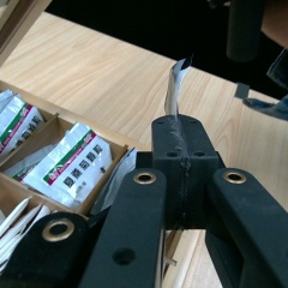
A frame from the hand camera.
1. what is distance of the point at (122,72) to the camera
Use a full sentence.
Measured from the camera, the point at (122,72) is 16.6 inches away.
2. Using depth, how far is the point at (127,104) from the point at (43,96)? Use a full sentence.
The distance separating the point at (127,104) and the point at (43,96) is roughly 4.5 inches.
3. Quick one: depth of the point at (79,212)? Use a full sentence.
The distance between the lens and the point at (79,212) is 6.9 inches.
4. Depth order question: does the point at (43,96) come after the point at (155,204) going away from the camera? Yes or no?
yes
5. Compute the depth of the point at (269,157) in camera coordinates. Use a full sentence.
The photo places the point at (269,157) at a depth of 13.4 inches.
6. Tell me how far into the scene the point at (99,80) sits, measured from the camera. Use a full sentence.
The camera is separated from the point at (99,80) by 15.7 inches.
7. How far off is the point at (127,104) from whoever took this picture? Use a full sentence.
Relative to the camera, the point at (127,104) sits at a depth of 14.6 inches.
